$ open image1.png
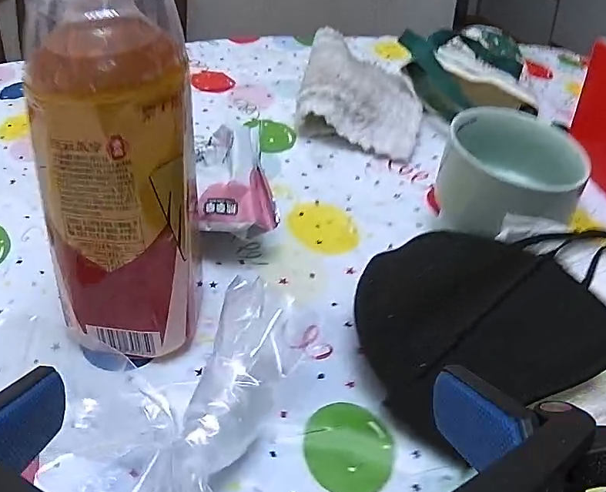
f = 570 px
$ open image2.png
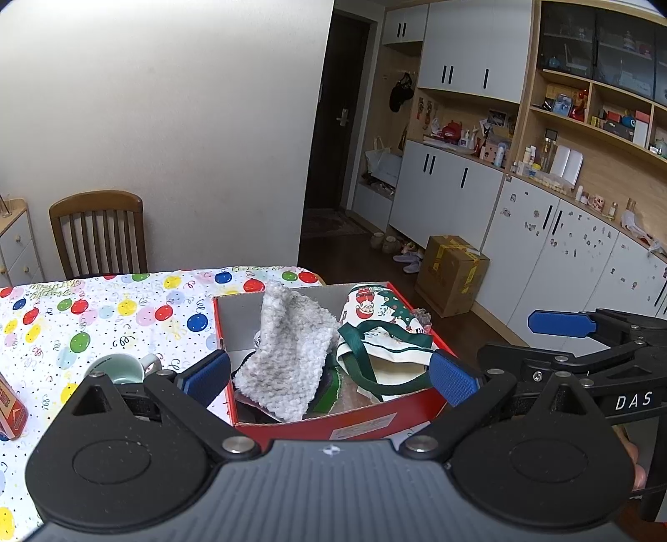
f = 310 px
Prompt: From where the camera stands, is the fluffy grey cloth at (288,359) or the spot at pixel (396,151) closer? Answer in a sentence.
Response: Comparing the fluffy grey cloth at (288,359) with the spot at pixel (396,151), the nearer to the camera is the fluffy grey cloth at (288,359).

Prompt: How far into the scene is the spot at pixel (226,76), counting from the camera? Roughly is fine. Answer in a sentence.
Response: From the viewpoint of this photo, the spot at pixel (226,76) is 974 millimeters away.

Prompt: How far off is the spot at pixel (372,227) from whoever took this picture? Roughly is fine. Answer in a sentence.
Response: From where the picture was taken, the spot at pixel (372,227) is about 2987 millimeters away.

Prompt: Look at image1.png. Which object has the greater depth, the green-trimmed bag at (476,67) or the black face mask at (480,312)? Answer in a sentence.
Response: Out of the green-trimmed bag at (476,67) and the black face mask at (480,312), the one further from the camera is the green-trimmed bag.

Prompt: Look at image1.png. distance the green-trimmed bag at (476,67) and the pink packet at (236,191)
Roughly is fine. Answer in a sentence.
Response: The distance separating the green-trimmed bag at (476,67) and the pink packet at (236,191) is roughly 292 millimeters.

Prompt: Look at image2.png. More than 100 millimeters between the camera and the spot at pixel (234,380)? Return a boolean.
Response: true

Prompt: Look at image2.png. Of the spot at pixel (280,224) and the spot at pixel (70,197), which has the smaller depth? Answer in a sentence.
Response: Comparing the spot at pixel (280,224) with the spot at pixel (70,197), the nearer to the camera is the spot at pixel (70,197).

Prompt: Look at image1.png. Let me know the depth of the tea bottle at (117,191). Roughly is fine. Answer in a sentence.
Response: The range from the camera to the tea bottle at (117,191) is 205 millimeters.

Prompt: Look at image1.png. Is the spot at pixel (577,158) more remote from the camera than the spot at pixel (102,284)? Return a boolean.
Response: true

